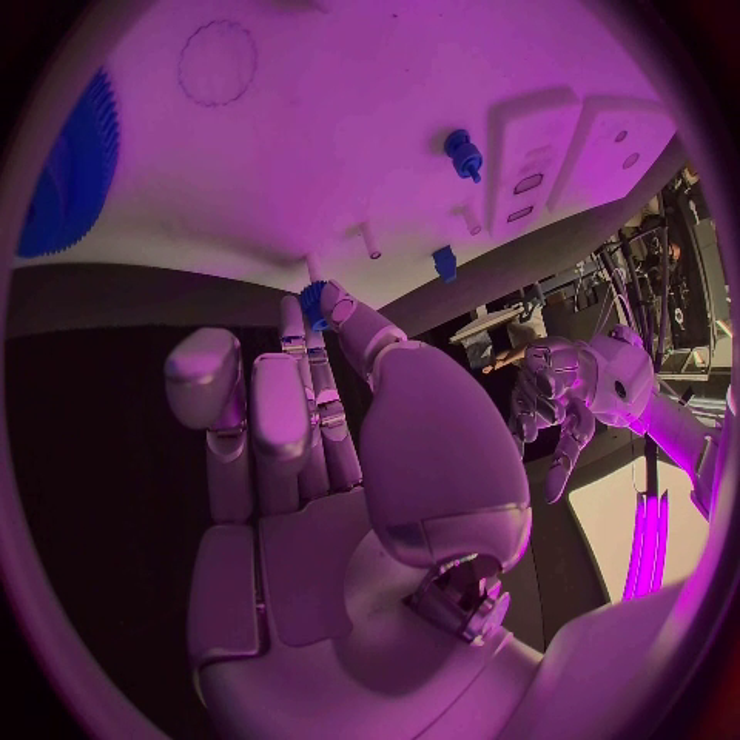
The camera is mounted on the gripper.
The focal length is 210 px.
1. I need to know which of the point at (245, 272) and the point at (372, 182) is farther from the camera.
point at (245, 272)
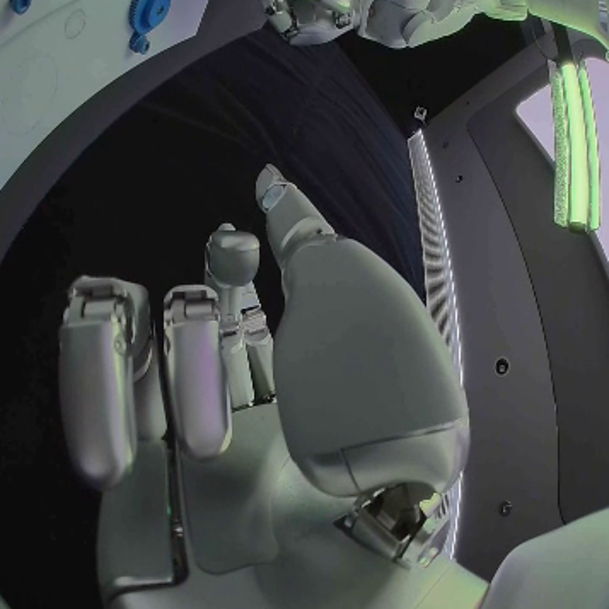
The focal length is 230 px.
2. I need to know which of the point at (458, 246) and the point at (461, 350) is farther from the camera.
point at (458, 246)
